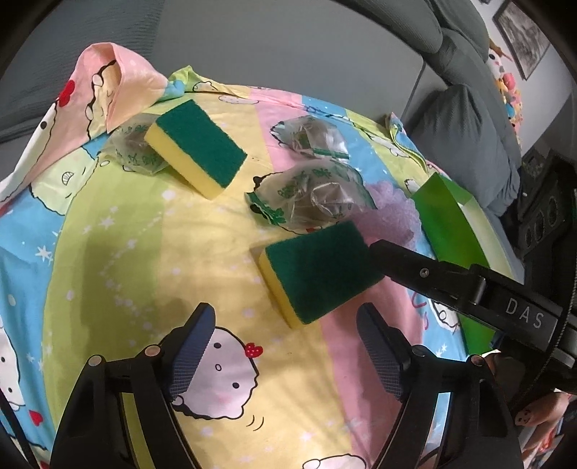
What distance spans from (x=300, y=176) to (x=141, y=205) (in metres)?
0.150

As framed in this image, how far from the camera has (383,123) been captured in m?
0.556

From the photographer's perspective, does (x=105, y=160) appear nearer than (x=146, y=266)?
No

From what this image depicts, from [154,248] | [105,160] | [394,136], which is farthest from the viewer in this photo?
[394,136]

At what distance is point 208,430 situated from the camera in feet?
0.330

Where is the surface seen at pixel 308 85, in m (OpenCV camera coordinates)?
(0.055, -0.394, 0.438)

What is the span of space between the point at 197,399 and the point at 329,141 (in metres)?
0.297

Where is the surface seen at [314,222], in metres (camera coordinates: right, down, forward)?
(0.025, -0.022, 0.195)

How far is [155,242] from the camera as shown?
15.9 cm

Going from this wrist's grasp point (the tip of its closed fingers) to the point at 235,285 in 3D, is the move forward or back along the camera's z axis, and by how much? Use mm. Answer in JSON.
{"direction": "forward", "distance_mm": 35}

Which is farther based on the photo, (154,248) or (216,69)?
(216,69)

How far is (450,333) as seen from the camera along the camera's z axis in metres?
0.210

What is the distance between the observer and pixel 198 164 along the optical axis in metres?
0.168

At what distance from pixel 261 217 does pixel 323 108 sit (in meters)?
0.395

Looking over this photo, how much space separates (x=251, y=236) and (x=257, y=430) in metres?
0.157

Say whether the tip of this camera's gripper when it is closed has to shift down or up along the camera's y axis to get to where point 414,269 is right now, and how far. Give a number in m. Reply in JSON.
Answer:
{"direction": "up", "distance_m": 0.023}

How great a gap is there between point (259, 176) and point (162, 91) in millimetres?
262

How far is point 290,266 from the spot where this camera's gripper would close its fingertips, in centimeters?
3.4

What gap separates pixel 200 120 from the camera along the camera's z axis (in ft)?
0.581

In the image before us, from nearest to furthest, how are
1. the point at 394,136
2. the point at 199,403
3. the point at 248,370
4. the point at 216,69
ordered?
1. the point at 199,403
2. the point at 248,370
3. the point at 216,69
4. the point at 394,136

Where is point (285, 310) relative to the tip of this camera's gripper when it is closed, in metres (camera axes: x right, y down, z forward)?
(0.000, 0.011, 0.026)

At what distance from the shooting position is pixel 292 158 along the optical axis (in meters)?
0.283

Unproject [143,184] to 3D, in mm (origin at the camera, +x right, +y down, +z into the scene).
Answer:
(-145, -63, 185)

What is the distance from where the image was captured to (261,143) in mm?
282

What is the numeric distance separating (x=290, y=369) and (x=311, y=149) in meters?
0.231

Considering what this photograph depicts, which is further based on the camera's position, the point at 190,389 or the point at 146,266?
the point at 146,266

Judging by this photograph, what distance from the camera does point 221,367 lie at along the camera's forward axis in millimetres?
129
